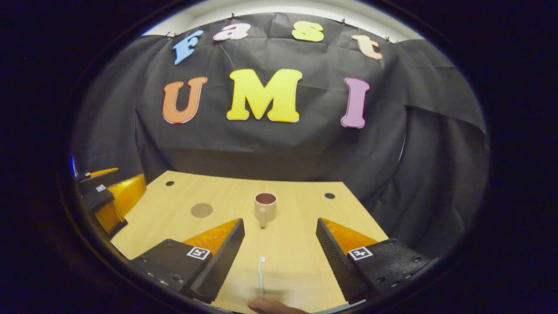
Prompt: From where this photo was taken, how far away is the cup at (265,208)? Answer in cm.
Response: Around 42.2 centimetres.

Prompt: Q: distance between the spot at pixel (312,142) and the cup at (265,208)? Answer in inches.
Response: Around 16.8 inches.

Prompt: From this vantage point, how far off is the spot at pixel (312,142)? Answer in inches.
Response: Roughly 26.5 inches.

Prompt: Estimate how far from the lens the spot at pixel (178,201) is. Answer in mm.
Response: Roughly 468 millimetres.

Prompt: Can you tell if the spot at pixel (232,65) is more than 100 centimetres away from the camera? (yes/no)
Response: no

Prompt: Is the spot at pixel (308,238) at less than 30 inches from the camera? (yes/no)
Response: yes

